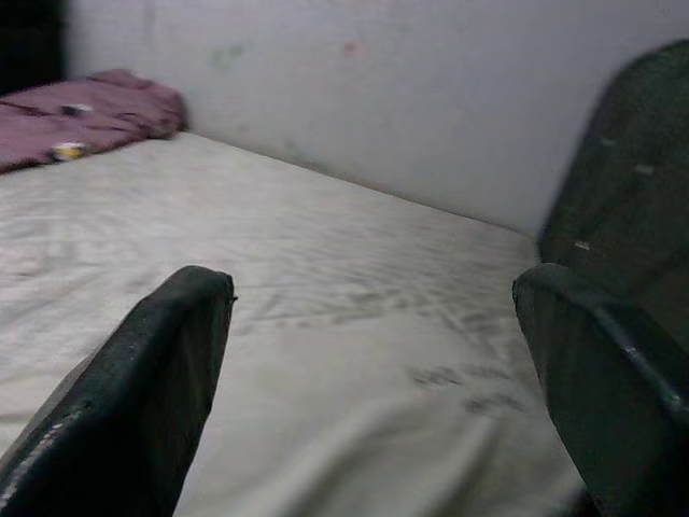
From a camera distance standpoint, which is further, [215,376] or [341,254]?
[341,254]

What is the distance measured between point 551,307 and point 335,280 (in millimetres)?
800

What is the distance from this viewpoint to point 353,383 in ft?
1.385

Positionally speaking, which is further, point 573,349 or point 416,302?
point 416,302

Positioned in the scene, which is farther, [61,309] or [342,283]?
[342,283]

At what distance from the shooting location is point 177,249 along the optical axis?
34.40 inches

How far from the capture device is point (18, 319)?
63.7 centimetres

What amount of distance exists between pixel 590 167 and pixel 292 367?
0.834 meters

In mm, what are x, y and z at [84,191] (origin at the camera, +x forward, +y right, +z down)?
(1017, -608, -146)

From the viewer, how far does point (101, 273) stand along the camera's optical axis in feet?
2.514

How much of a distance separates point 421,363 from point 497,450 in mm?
109

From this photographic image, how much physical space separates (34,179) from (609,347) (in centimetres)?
124.4

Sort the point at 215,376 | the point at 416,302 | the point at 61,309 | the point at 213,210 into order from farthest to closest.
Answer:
the point at 213,210
the point at 416,302
the point at 61,309
the point at 215,376

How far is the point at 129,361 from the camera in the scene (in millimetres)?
60

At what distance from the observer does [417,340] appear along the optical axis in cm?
52.3

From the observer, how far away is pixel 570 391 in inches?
3.18

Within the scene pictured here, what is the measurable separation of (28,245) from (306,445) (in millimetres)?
730

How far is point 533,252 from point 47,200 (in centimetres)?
117.9

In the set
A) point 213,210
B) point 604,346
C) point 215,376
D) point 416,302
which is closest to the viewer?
point 604,346

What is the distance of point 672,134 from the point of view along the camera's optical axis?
0.629 metres

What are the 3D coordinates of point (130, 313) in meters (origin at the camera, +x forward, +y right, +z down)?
(0.070, -0.035, 0.010)

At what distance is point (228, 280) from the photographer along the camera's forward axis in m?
0.096

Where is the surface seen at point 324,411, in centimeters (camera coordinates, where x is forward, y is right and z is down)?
(38.4, -1.9, 13.8)
